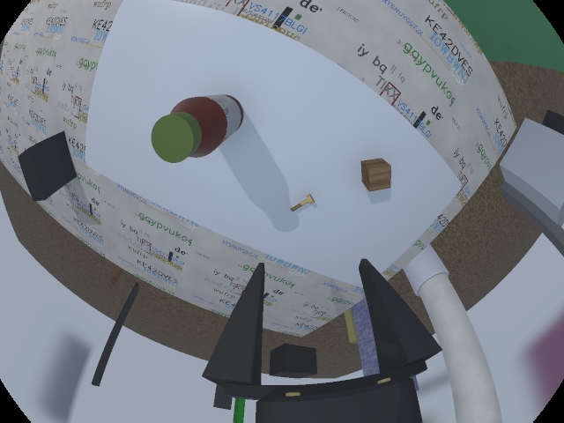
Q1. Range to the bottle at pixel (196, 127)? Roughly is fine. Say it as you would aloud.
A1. eleven centimetres

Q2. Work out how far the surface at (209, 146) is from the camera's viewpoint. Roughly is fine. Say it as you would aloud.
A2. thirteen centimetres

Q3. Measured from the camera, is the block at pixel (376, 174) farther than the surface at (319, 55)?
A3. yes

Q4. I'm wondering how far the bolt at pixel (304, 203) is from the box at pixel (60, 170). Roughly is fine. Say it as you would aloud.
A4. forty centimetres

